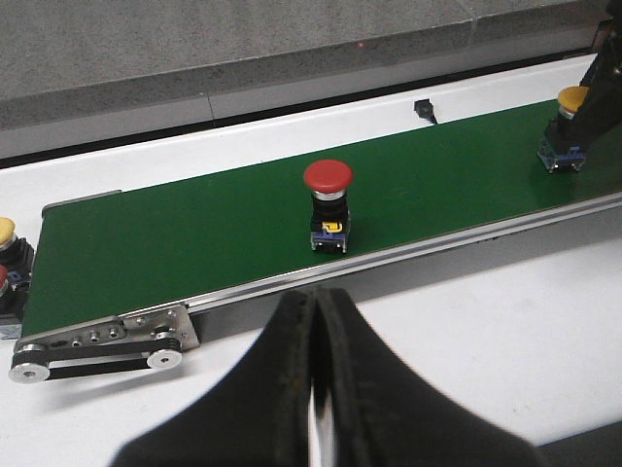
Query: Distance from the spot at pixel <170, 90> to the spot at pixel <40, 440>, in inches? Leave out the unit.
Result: 16.1
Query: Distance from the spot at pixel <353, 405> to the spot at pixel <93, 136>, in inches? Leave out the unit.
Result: 25.8
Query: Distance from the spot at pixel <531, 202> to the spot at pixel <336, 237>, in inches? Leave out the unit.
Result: 7.3
